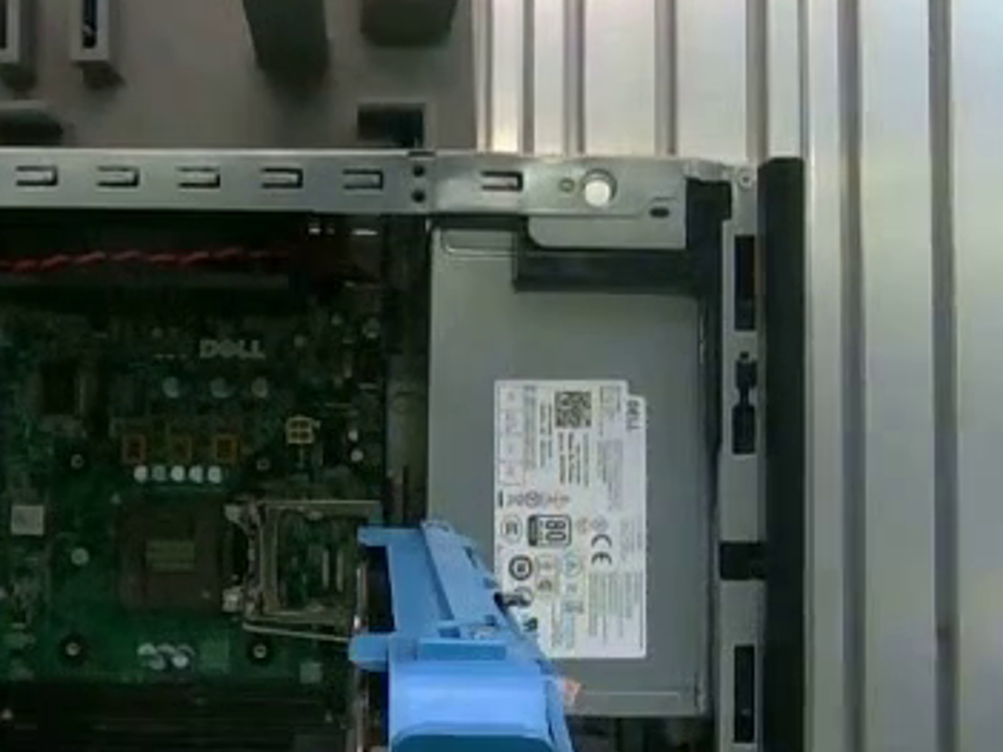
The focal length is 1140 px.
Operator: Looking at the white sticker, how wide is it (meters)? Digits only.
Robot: 0.042
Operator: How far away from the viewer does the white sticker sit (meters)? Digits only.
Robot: 0.317
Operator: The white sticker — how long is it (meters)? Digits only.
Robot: 0.077
